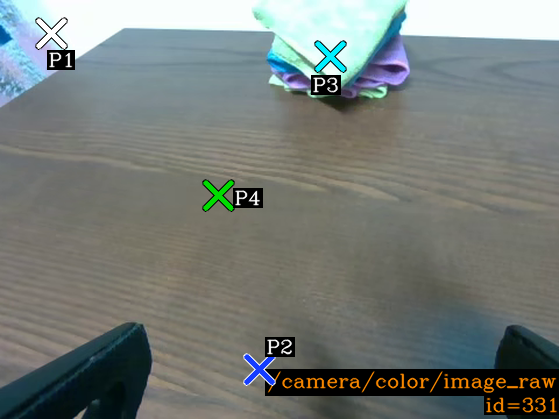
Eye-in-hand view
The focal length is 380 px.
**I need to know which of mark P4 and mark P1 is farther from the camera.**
Mark P1.

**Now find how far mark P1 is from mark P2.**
~81.9 centimetres.

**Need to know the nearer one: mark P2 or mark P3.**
Mark P2.

